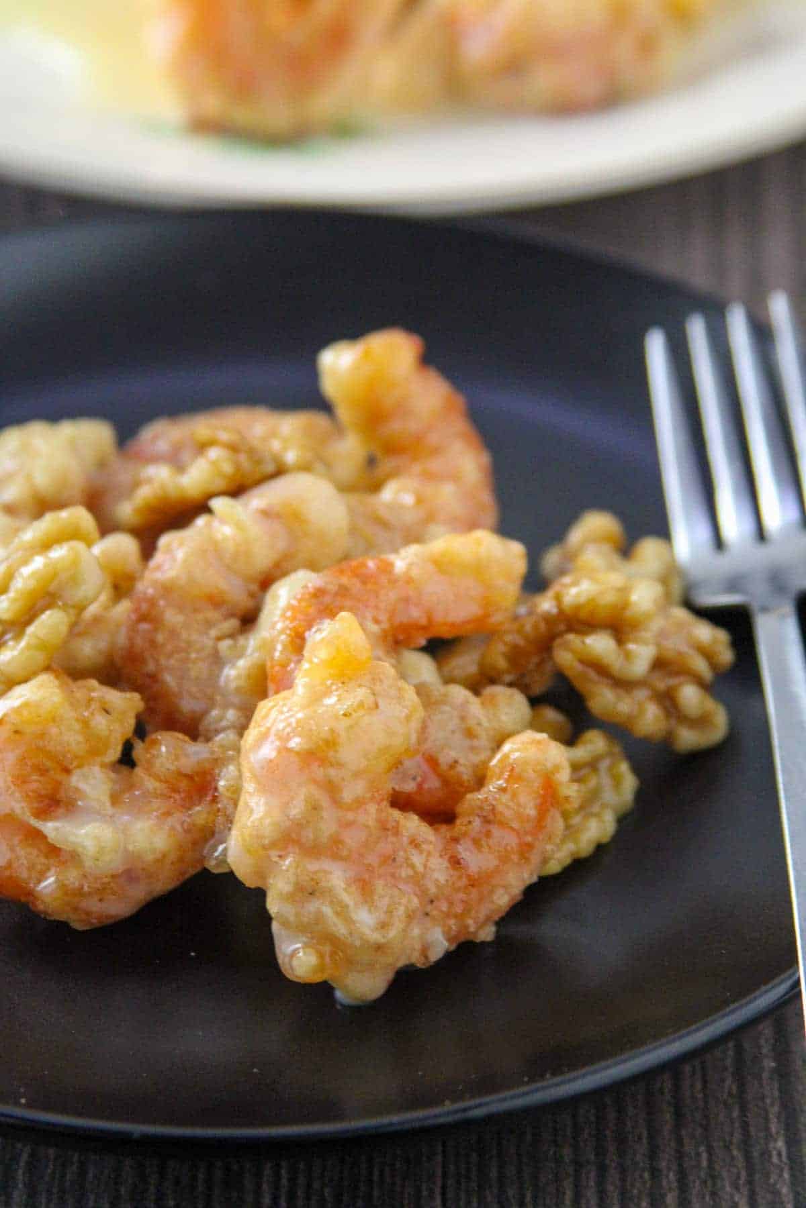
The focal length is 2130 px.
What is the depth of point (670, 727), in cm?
33.3
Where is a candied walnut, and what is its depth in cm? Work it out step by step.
Location: (613, 658)
Edge pixels: (441, 658), (712, 679)
Apparent size = √((712 − 441)² + (679 − 658)²) = 272 px
Real size ≈ 4.2 cm
Distance from the camera = focal length × real size ÷ apparent size = 2130 × 4.2 ÷ 272 = 32.9 cm
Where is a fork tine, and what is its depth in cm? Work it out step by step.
Location: (676, 456)
Edge pixels: (654, 327), (695, 555)
Apparent size = √((695 − 654)² + (555 − 327)²) = 232 px
Real size ≈ 4.1 cm
Distance from the camera = focal length × real size ÷ apparent size = 2130 × 4.1 ÷ 232 = 37.6 cm
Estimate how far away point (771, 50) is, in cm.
49.1
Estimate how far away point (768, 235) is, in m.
0.483
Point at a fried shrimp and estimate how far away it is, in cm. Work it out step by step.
Location: (370, 845)
Edge pixels: (287, 694), (461, 940)
Apparent size = √((461 − 287)² + (940 − 694)²) = 301 px
Real size ≈ 4.1 cm
Distance from the camera = focal length × real size ÷ apparent size = 2130 × 4.1 ÷ 301 = 29.0 cm
